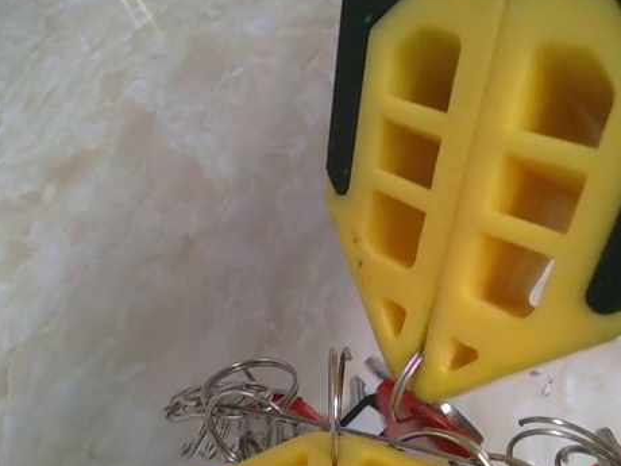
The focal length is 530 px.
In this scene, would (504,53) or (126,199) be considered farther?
(126,199)

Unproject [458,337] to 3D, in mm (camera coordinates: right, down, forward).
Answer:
(22, 15, 76)

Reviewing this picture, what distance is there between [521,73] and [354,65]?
0.03 m

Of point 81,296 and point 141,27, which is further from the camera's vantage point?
point 141,27

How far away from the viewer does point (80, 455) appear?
0.29 m

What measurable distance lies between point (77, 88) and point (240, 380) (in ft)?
0.99

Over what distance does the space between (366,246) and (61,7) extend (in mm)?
541

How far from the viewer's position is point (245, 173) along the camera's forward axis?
1.182 feet

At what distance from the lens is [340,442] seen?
8.4cm

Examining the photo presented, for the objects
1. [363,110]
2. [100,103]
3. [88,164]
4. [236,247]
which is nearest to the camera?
[363,110]

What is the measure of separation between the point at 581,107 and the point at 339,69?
35 millimetres

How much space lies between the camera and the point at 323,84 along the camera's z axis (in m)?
0.38

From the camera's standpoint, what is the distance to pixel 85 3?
51.2cm

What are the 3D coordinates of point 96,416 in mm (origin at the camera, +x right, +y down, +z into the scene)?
(-121, 104, 298)

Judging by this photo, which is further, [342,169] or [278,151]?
[278,151]

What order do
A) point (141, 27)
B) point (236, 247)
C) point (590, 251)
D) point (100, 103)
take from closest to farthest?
point (590, 251) < point (236, 247) < point (100, 103) < point (141, 27)

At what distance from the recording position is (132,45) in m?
0.46

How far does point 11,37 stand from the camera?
20.30 inches

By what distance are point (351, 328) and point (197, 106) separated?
0.708ft

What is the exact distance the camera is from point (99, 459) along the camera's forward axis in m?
0.28

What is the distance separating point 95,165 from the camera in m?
0.40

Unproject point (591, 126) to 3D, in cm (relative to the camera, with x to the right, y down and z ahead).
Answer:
(3.6, -1.4, 6.7)

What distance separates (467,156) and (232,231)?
27.8 cm
